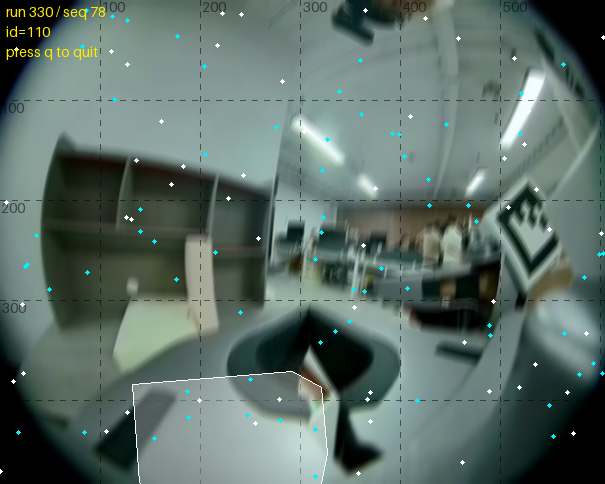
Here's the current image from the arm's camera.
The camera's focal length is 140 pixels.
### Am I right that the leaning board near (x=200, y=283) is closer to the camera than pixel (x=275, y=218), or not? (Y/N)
Y.

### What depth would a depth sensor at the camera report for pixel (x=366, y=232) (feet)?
Around 16 ft.

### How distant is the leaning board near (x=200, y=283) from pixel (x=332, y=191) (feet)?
Around 16 ft.

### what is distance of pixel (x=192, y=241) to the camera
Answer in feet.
Around 1 ft.

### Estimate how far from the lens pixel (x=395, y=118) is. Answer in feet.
Around 5 ft.

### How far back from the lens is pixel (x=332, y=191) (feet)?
Around 15 ft.

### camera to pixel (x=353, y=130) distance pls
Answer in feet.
Around 6 ft.

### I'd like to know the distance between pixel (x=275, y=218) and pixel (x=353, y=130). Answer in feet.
Around 9 ft.

